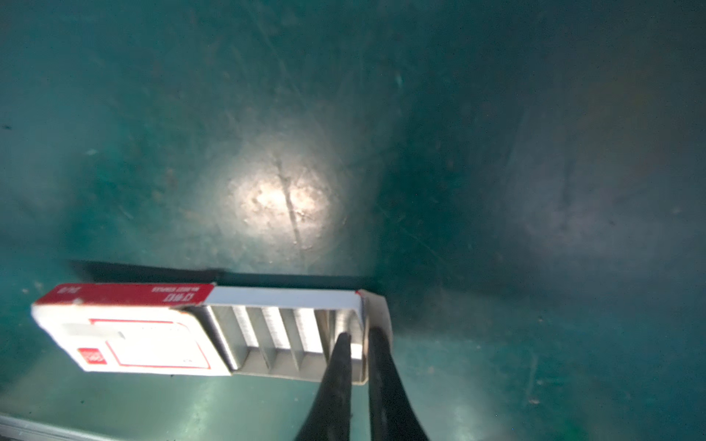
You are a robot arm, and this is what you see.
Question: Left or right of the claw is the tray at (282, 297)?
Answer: Left.

